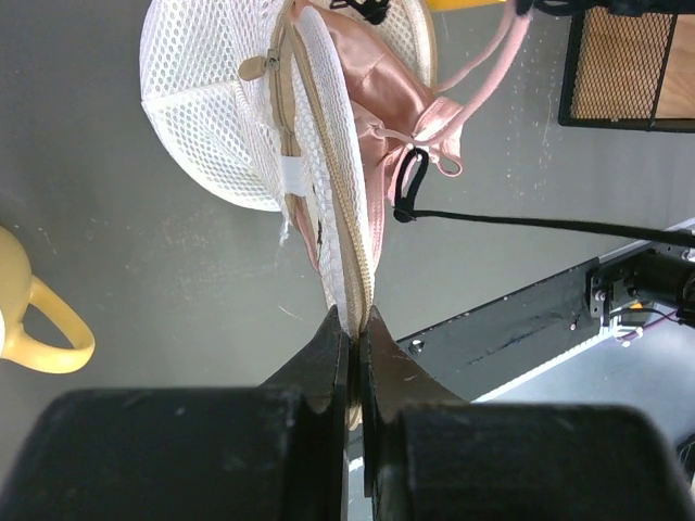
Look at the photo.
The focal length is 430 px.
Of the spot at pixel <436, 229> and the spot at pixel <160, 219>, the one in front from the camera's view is the spot at pixel <160, 219>.
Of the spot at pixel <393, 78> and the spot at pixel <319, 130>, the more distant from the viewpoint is the spot at pixel <393, 78>.
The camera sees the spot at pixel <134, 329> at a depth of 12.4 inches.
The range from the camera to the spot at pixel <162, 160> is 11.4 inches.
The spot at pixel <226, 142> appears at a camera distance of 10.8 inches.
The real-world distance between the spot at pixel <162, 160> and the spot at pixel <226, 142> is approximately 2.0 inches.
